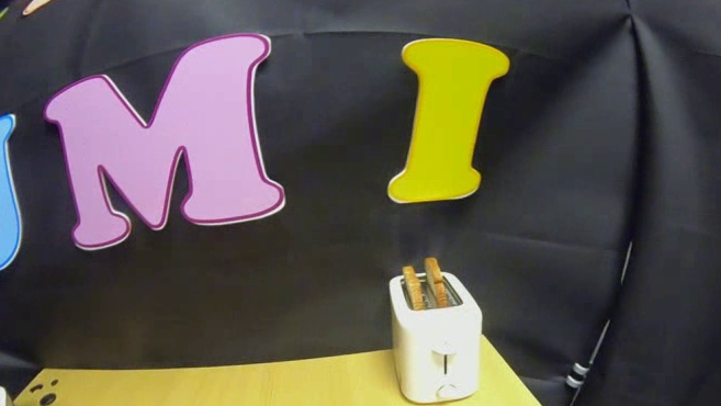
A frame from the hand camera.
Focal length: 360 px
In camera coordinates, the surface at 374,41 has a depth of 0.460 meters.
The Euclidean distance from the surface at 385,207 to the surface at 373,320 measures 0.240 meters.
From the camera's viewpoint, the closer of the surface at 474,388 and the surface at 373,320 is the surface at 474,388.
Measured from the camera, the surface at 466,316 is 0.435 meters away.
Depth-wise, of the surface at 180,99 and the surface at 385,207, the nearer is the surface at 180,99.
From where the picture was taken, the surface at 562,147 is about 0.531 meters away.
